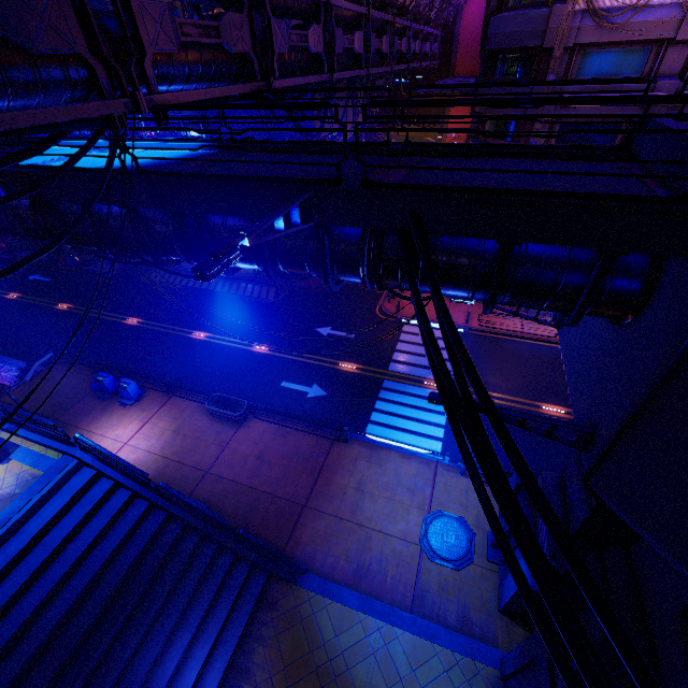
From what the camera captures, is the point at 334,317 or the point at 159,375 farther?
the point at 334,317

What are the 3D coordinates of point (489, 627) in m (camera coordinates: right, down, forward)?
(4.78, 9.30, 11.29)

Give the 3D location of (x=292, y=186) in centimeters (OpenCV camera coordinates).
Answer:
(-96, -295, 644)

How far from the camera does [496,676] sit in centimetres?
1031

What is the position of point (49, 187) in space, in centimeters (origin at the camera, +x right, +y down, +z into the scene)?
(-732, -390, 857)

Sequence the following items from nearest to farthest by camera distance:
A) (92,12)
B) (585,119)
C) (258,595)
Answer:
(92,12)
(258,595)
(585,119)

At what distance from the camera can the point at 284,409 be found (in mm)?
19062

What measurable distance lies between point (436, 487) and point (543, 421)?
9.28 m

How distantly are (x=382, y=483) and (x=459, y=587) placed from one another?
4.62 meters

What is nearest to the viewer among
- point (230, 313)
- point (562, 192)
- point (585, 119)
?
point (562, 192)

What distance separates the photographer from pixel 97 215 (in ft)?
30.2

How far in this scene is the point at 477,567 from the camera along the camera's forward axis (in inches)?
497

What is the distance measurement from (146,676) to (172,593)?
1.95m

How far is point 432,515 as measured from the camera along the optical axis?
14031 millimetres

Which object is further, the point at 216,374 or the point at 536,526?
the point at 216,374

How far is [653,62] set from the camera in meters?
16.7

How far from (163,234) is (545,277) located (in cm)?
870

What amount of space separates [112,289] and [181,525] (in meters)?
26.0

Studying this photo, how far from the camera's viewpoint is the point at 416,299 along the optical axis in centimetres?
573

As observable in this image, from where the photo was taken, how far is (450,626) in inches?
447

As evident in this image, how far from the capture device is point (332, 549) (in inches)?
523

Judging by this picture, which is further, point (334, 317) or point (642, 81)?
point (334, 317)

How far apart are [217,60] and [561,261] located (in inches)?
369
